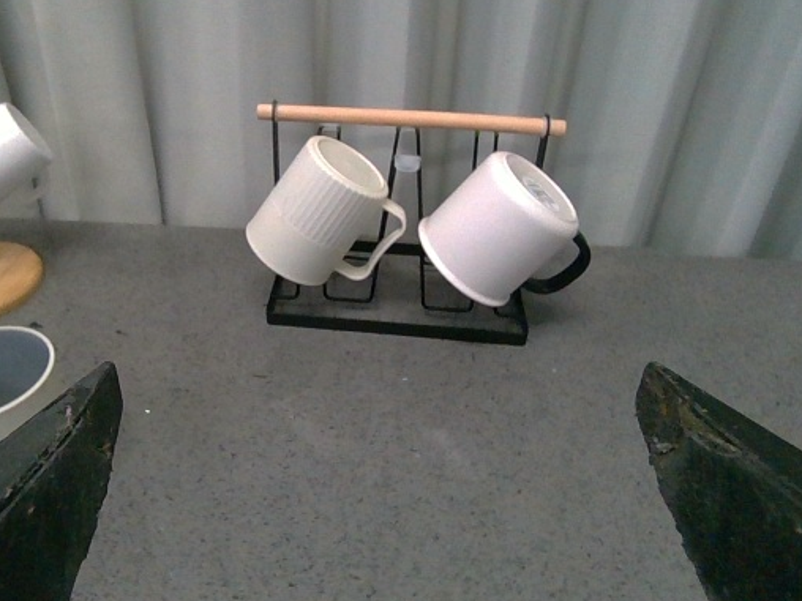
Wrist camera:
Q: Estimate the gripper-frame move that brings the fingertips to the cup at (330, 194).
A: 0.002 metres right; 0.137 metres down; 0.345 metres forward
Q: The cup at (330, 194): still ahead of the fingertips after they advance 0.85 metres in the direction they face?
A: no
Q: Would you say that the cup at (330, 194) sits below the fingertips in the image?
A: no
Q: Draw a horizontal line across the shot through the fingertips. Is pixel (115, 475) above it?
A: no
